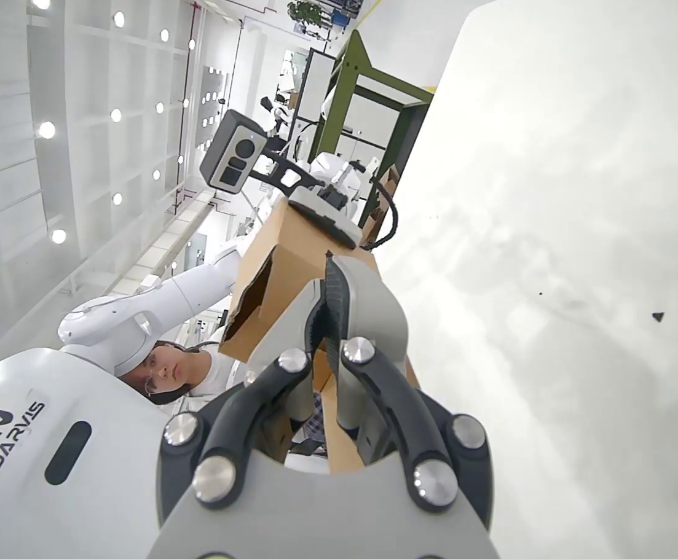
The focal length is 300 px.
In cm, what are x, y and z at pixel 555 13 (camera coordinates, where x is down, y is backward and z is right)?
(-31.5, -30.9, 25.7)

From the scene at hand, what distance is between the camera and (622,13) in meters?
0.234

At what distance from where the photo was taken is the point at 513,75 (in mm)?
368

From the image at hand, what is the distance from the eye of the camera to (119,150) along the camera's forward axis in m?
4.730

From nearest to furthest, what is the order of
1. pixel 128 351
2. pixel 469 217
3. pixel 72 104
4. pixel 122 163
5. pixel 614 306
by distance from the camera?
pixel 614 306 → pixel 469 217 → pixel 128 351 → pixel 72 104 → pixel 122 163

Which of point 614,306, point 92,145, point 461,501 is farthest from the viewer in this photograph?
point 92,145

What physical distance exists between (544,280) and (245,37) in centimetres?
723.7

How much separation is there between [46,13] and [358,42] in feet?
15.812

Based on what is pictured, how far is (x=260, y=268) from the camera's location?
159 mm

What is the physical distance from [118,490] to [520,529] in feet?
1.390

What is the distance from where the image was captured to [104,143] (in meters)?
4.366

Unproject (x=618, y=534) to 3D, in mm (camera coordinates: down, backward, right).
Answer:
(183, -181, 200)

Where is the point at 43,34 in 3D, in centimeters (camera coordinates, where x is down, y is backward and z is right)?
(-286.8, -296.0, -345.7)

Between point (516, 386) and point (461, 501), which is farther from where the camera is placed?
point (516, 386)

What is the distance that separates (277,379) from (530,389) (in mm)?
302

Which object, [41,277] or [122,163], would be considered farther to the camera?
[122,163]

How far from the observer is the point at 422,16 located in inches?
79.34

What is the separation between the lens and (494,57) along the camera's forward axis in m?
0.409

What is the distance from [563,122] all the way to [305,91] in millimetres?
1503

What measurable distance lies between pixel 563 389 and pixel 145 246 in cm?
694.4

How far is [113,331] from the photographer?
1.567ft

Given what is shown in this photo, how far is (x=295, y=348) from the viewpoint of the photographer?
87mm

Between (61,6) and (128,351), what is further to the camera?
(61,6)
